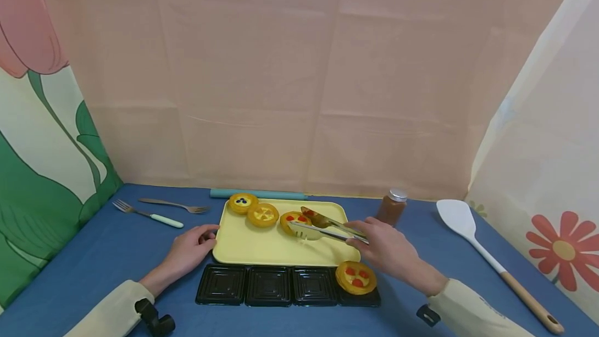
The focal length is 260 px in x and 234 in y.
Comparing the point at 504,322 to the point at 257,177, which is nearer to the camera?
the point at 504,322

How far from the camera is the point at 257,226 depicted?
1.987 ft

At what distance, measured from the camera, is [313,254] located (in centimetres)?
56.1

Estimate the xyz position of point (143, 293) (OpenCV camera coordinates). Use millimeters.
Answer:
(-232, 207, 377)

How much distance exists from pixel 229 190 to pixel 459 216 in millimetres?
618

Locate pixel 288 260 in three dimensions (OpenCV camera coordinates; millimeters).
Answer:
(-22, 209, 533)

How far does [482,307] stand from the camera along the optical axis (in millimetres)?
350

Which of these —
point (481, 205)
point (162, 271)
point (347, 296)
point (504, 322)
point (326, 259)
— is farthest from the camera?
point (481, 205)

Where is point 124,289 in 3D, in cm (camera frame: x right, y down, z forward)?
(-25.4, 19.4, 36.5)

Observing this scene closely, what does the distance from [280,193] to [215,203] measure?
17.7 centimetres

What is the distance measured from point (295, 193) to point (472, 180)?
1.820 ft

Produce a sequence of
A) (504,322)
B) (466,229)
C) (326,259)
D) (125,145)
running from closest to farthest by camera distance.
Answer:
(504,322) → (326,259) → (125,145) → (466,229)

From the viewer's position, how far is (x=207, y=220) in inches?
23.85

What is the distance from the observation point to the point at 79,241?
51.7 centimetres

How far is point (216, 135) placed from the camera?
63.4 cm

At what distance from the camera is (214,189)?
0.696m

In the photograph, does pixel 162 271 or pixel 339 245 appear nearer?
pixel 162 271

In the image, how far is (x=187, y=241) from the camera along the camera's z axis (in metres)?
0.472

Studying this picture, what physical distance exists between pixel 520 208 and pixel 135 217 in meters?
0.920

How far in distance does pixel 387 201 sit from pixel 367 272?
221 mm

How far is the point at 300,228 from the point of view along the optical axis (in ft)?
1.873

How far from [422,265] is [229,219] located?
410 mm
